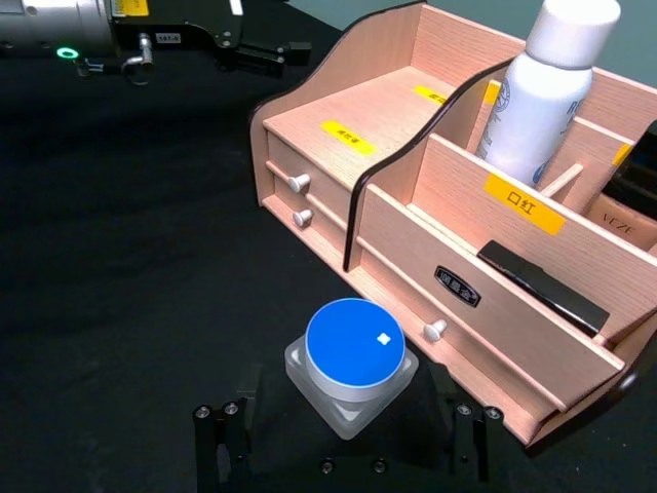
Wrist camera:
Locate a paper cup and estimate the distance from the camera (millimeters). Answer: The camera can't see the paper cup from here.
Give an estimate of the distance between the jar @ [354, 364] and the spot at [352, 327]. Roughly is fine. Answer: about 22mm
